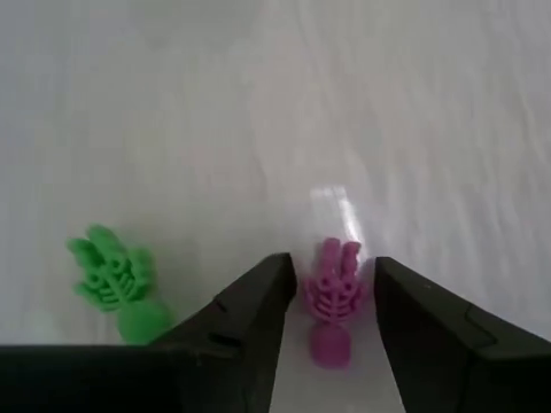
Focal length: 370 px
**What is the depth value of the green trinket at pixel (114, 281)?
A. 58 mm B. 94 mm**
B. 94 mm

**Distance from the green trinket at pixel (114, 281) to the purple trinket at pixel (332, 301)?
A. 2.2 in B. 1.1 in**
A. 2.2 in

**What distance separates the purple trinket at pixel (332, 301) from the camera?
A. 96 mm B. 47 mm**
A. 96 mm

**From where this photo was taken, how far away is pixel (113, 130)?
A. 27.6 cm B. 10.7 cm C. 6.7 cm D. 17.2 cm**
B. 10.7 cm

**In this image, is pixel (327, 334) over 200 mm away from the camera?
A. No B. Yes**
A. No

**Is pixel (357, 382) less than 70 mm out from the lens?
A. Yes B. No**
B. No

